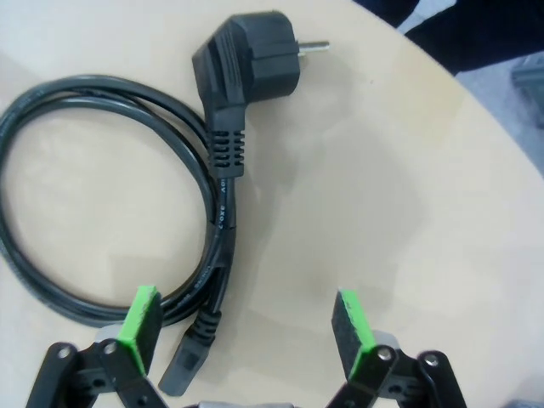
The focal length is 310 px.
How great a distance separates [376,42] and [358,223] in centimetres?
9.1

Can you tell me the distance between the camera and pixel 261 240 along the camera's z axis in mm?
149

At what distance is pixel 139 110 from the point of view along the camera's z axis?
0.418ft

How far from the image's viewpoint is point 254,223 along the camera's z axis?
0.483 ft

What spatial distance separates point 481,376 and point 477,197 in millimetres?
150

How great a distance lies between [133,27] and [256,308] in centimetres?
15.9

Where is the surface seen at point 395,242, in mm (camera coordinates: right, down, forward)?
(64, 16, 151)

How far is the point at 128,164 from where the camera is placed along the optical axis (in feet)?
0.46

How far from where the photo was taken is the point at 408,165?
0.14 metres

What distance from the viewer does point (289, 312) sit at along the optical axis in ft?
0.52

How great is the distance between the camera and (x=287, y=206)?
14.6 cm

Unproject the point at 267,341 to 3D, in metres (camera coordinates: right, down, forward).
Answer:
(-0.003, 0.072, 0.162)

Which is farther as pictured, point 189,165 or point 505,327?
point 505,327

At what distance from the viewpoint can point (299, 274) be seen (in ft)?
0.50

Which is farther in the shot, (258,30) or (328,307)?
(328,307)

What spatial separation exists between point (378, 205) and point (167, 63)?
0.12 meters

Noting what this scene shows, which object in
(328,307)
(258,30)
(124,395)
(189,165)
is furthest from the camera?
(328,307)

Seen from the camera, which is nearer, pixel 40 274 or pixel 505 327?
pixel 40 274

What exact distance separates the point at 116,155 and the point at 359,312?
0.434 ft

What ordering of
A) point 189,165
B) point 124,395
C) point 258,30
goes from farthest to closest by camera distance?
point 189,165
point 258,30
point 124,395

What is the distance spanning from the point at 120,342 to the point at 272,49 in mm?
114

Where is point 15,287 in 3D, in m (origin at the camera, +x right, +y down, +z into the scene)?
(-0.175, 0.052, 0.154)

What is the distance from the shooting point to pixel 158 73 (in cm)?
13.1
